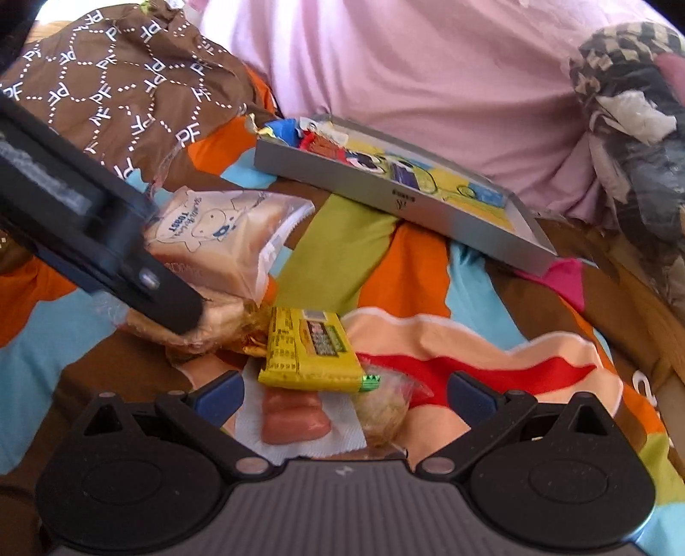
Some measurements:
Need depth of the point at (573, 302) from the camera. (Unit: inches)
About 10.8 in.
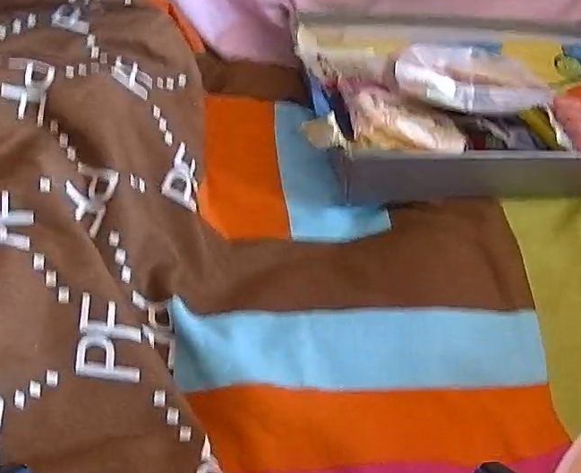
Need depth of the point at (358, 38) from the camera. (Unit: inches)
About 22.7 in.
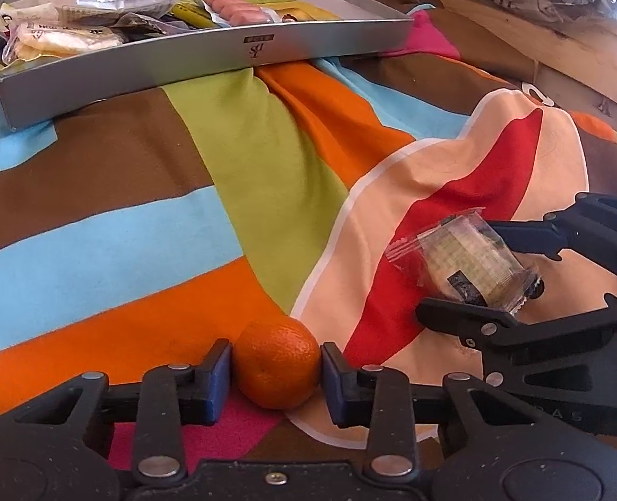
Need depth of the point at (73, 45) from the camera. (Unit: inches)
About 6.8 in.
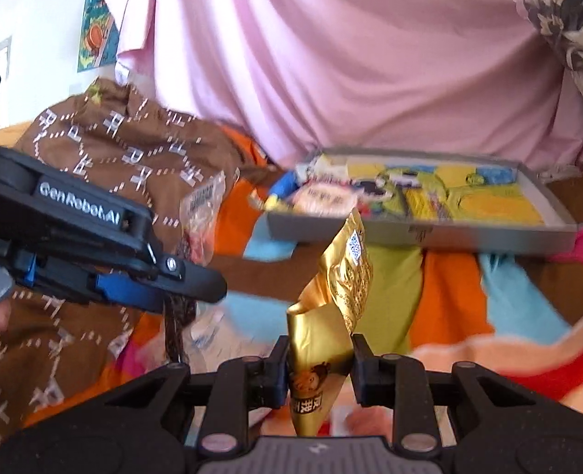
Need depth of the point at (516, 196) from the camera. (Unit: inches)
About 16.4 in.
